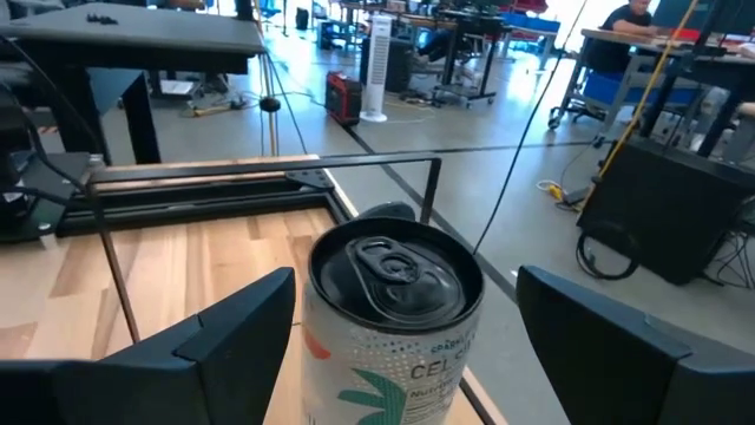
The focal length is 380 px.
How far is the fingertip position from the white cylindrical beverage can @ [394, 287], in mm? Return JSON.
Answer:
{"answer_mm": 9}
